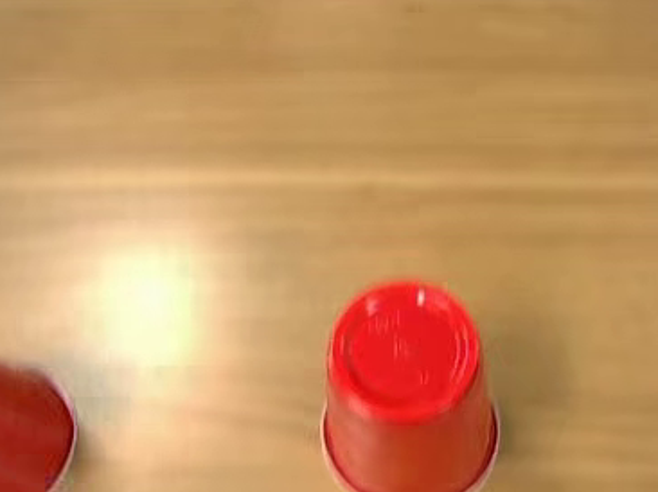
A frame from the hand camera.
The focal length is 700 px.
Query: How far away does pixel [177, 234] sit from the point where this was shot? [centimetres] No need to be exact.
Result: 46 cm
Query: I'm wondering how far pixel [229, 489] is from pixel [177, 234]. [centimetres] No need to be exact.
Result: 17 cm
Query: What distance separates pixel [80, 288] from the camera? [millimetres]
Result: 449 mm
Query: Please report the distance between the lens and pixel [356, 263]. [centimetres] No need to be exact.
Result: 43 cm
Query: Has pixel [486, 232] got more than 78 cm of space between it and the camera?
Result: no
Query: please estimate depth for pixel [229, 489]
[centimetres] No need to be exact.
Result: 37 cm
